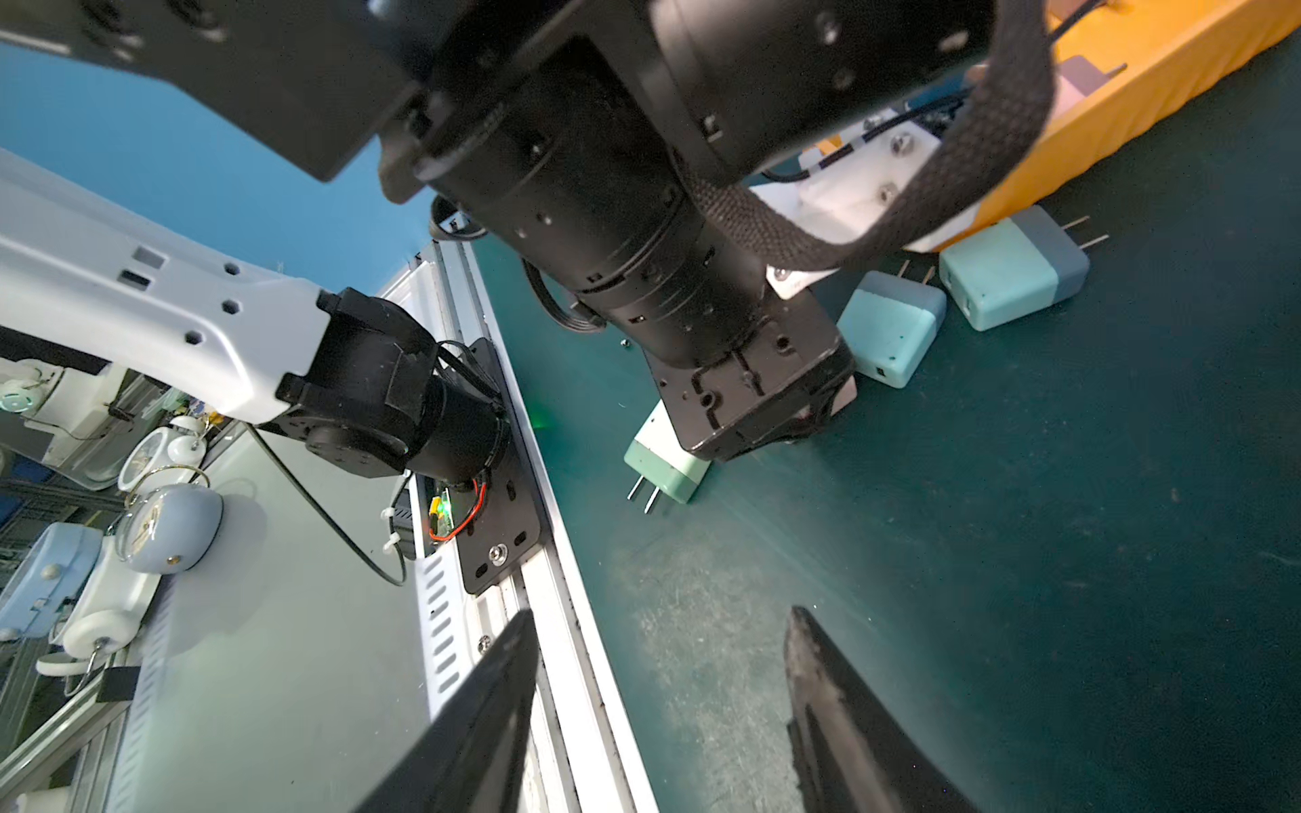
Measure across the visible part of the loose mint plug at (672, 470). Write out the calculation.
Physical size ~ 4.5 cm
Edges: (631, 443), (696, 486)
Apparent size = sqrt((696 - 631)**2 + (486 - 443)**2) = 78 px
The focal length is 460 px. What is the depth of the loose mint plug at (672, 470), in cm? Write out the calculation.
Depth = focal length * physical size / apparent size = 460 * 4.5 / 78 = 26.5 cm
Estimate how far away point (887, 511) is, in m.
0.221
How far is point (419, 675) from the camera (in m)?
0.309
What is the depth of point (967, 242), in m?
0.230
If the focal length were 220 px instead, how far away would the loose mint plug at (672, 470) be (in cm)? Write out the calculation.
Depth = focal length * physical size / apparent size = 220 * 4.5 / 78 = 12.7 cm
